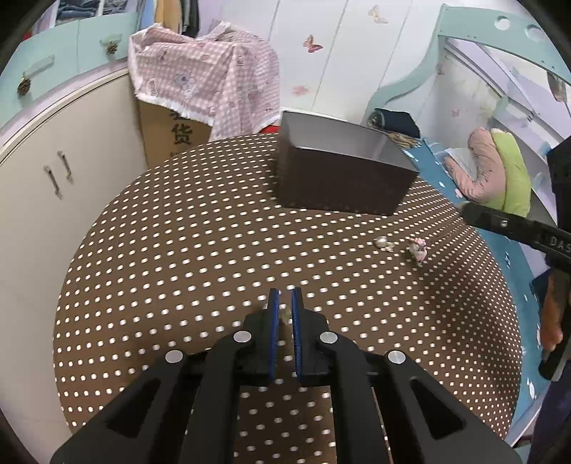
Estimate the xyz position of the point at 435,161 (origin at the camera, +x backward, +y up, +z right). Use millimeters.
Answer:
(-1242, 552, 1062)

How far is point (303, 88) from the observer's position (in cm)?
124.7

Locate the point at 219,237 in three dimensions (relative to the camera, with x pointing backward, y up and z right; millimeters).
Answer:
(-181, 1, -57)

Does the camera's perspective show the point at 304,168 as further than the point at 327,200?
No

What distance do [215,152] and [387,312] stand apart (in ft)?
0.881

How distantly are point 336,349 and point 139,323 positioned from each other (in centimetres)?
13.3

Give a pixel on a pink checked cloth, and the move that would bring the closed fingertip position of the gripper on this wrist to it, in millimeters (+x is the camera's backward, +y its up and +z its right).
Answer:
[207, 82], offset (-454, 575, -273)

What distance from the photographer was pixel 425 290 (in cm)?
18.7

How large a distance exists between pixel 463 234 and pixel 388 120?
1.205 m

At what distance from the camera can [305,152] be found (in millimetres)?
171

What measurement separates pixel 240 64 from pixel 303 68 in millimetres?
777

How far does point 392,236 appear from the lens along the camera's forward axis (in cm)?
22.5

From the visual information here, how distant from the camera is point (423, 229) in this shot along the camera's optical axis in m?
0.248

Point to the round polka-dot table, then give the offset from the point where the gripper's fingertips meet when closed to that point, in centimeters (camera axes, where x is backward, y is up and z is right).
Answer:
(186, 250), offset (-3.8, 2.6, -8.3)

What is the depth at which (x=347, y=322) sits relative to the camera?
154mm

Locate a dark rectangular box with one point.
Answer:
(343, 186)

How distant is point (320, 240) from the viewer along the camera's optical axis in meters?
0.201

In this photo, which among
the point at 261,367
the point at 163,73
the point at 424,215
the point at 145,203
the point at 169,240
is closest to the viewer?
the point at 261,367

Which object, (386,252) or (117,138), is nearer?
(386,252)

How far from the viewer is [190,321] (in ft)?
0.437
